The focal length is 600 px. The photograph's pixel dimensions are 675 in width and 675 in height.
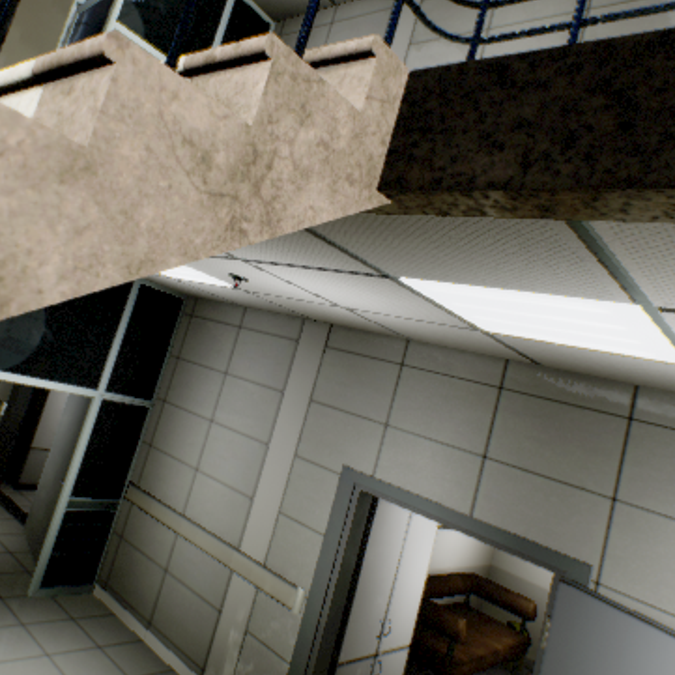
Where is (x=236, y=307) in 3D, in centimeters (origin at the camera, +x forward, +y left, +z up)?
(616, 107, 34)

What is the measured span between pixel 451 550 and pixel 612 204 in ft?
25.0

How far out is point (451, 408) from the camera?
457cm

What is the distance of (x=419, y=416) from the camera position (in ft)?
15.4

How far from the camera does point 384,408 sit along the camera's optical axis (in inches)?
193

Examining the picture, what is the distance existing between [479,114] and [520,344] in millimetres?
2512

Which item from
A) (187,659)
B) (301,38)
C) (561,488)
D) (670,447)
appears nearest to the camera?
(301,38)

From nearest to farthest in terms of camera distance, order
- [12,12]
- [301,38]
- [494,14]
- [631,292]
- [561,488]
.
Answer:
[12,12] → [301,38] → [631,292] → [561,488] → [494,14]

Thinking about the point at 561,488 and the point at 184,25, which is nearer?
the point at 184,25

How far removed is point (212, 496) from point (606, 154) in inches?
208

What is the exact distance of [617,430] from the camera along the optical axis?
392cm

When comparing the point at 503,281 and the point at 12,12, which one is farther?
the point at 503,281

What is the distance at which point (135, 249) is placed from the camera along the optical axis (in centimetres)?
89

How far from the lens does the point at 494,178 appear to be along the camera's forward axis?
3.84 ft

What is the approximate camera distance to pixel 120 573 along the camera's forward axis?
6239 millimetres

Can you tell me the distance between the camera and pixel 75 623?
566 cm

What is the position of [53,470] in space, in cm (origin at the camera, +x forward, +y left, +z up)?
(701, 340, -155)

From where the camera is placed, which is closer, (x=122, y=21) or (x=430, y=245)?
(x=430, y=245)

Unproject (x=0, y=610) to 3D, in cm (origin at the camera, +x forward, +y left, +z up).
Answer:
(543, 307, -244)

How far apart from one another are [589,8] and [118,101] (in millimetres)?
4952

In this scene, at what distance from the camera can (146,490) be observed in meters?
6.30

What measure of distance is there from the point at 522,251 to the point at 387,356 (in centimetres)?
320

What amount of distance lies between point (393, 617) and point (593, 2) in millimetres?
5454
